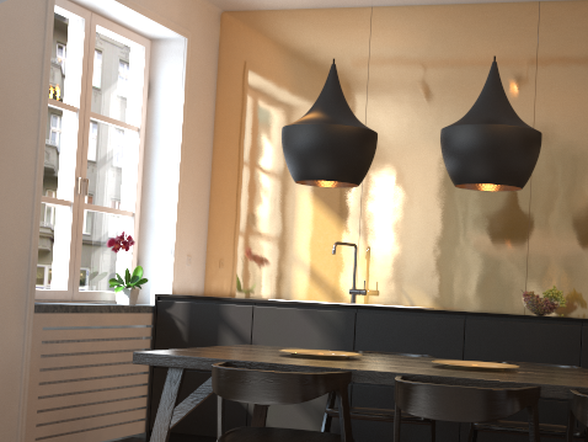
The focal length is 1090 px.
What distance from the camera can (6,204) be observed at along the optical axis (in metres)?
5.26

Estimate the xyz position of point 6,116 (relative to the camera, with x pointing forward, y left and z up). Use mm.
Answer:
(5247, 1353, 492)

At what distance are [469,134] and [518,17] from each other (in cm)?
264

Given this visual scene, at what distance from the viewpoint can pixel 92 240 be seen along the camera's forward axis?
53.1m

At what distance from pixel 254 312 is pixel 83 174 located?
1.25 meters

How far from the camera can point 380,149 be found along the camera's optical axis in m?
6.87

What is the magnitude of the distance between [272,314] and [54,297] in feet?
3.99

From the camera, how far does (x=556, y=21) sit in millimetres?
6530

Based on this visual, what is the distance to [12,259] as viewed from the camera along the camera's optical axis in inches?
209

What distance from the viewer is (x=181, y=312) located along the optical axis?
256 inches

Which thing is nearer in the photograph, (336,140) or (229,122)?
(336,140)

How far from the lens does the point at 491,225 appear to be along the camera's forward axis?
6574 mm

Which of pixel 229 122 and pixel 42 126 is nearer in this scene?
pixel 42 126

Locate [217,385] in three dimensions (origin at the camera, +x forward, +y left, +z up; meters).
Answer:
(3.85, 0.27, -0.58)

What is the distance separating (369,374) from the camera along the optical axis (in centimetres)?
391

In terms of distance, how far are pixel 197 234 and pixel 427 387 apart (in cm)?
377

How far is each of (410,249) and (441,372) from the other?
2.79 metres

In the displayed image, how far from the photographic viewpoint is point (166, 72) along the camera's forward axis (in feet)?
22.8

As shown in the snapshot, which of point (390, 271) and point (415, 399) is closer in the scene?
point (415, 399)

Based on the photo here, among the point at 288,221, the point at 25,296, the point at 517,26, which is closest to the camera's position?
the point at 25,296

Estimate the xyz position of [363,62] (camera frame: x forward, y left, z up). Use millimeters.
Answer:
(6963, -447, 1013)

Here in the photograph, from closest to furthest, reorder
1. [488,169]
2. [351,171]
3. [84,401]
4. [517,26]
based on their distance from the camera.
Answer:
[488,169] < [351,171] < [84,401] < [517,26]

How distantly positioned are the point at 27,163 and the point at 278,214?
208cm
